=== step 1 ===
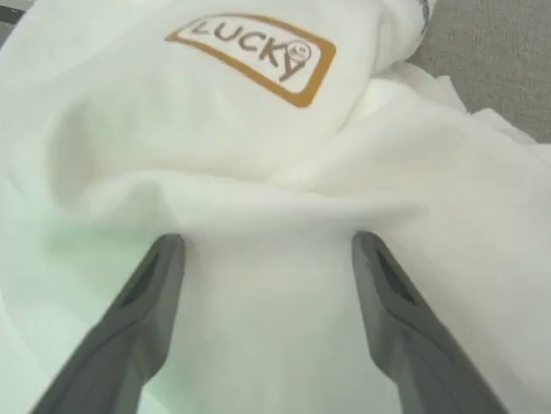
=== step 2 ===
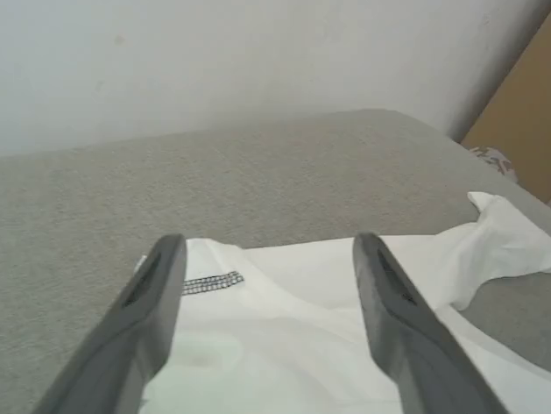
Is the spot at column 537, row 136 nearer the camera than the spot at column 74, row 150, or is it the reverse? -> The spot at column 74, row 150.
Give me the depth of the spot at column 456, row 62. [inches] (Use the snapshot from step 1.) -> About 9.3 inches.
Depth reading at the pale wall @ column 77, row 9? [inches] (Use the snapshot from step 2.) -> About 15.2 inches.
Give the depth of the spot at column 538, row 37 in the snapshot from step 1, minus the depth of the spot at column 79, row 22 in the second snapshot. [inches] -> -6.3 inches.
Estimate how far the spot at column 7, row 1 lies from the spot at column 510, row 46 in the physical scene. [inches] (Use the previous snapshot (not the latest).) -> About 29.9 inches.
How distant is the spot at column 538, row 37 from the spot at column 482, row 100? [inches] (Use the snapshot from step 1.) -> About 2.1 inches.
